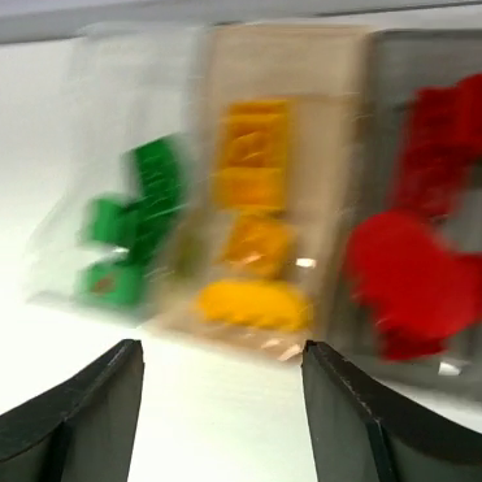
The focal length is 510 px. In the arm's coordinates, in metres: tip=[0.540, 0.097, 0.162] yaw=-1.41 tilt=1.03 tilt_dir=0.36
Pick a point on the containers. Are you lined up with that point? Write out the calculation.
Containers: pixel (283, 55)
Going straight down, the gripper lands at: (294, 351)
Error right in the image ~ -0.002 m
Error up in the image ~ 0.157 m
Image right, in the arm's axes = (cos(yaw), sin(yaw)) = (cos(-1.41), sin(-1.41)) = (0.160, -0.987)
Image up, in the arm's axes = (-sin(yaw), cos(yaw)) = (0.987, 0.160)
Move = error right * image right + error up * image up = -0.002 * (0.160, -0.987) + 0.157 * (0.987, 0.160) = (0.155, 0.027) m
New position = tip + move = (0.540, 0.097) + (0.155, 0.027) = (0.695, 0.124) m
Length of the move = sqrt(0.155**2 + 0.027**2) = 0.157 m
Lined up (within 0.02 m)? 0.157 >= 0.02, so no
